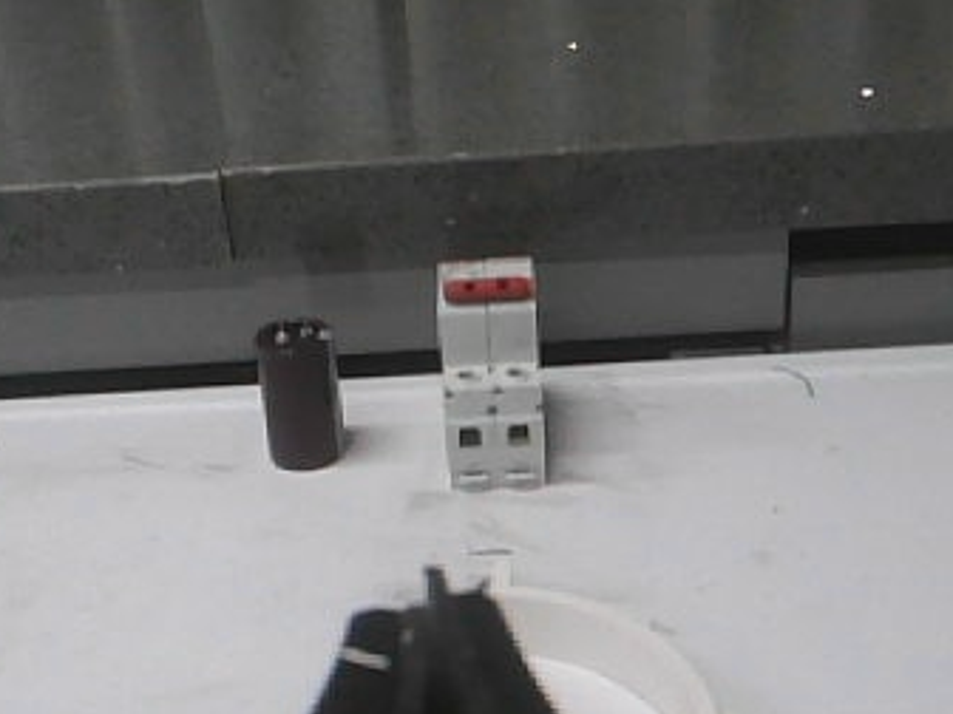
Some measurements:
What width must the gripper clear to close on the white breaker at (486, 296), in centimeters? Around 3.3 centimeters.
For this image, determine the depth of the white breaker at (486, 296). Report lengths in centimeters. Around 49.3 centimeters.
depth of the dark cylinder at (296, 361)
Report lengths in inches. Around 20.1 inches.
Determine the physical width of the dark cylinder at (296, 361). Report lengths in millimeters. Around 27 millimeters.
